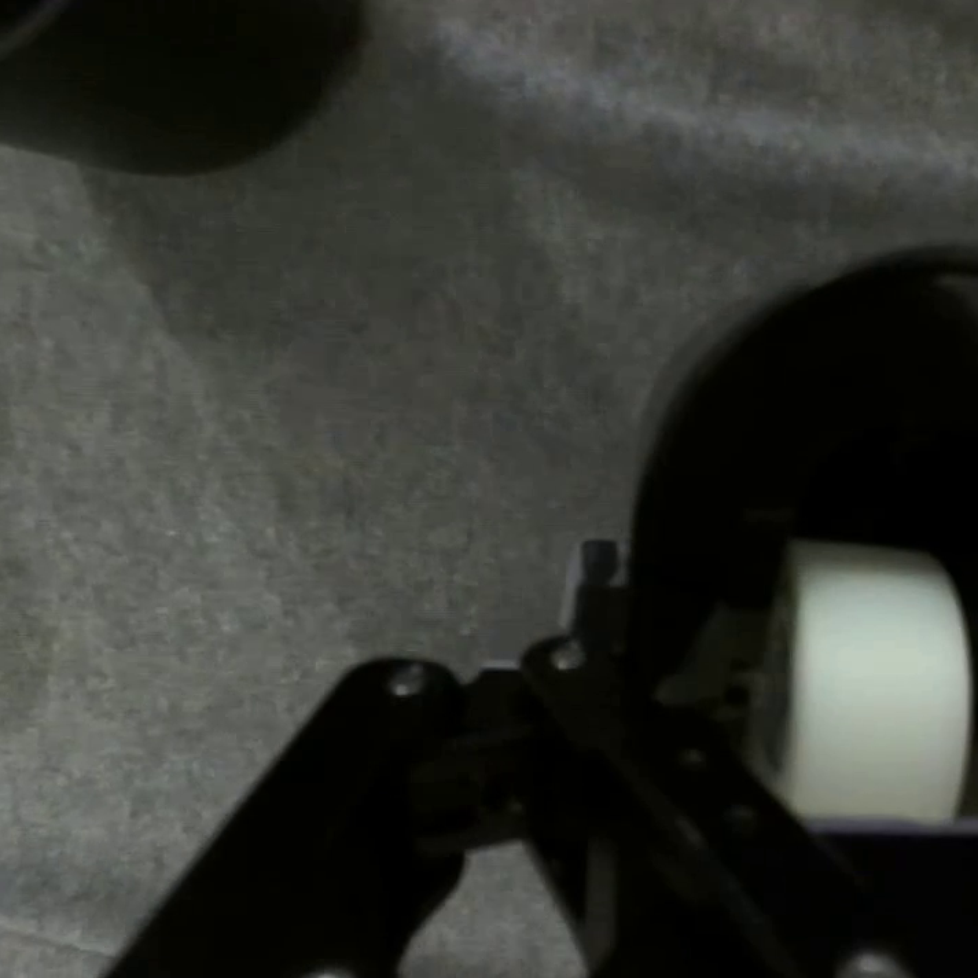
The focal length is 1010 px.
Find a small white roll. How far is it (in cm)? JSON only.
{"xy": [860, 728], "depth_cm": 11.4}
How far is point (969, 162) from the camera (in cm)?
22.9
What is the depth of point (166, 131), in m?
0.176
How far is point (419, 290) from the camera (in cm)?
23.7
